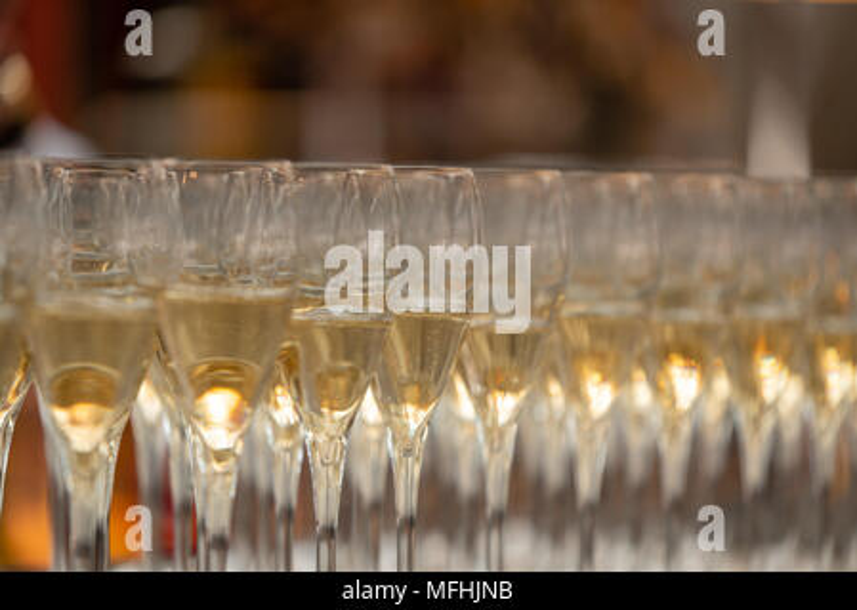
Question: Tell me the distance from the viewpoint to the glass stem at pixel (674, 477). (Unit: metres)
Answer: around 1.030 metres

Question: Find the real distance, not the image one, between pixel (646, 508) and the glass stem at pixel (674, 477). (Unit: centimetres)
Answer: around 14.5 centimetres

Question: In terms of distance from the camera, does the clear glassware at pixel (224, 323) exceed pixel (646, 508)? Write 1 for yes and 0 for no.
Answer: 0

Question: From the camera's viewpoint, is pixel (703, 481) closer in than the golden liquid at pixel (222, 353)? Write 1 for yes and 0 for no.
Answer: 0

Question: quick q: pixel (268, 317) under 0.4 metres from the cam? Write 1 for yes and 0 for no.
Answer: 0

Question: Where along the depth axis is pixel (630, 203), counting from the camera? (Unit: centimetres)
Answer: around 96.8 centimetres

